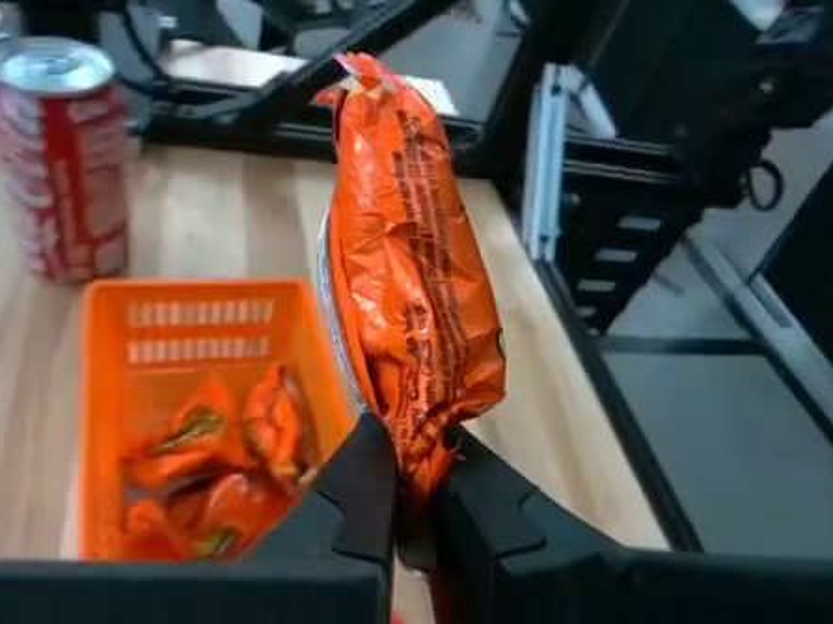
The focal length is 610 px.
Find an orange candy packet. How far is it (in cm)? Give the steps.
Pixel: (410, 243)
Edge pixels: (324, 297), (480, 251)
Size in the image = sqrt((480 - 324)^2 + (297 - 251)^2) = 163 px
True size: about 2.6 cm
Distance from the camera = focal length * true size / size in the image = 610 * 2.6 / 163 = 9.7 cm
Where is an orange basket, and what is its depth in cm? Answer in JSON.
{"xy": [202, 308], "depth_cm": 31.8}
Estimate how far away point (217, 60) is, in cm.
57.8
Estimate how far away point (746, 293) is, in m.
2.00
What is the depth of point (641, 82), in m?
2.46
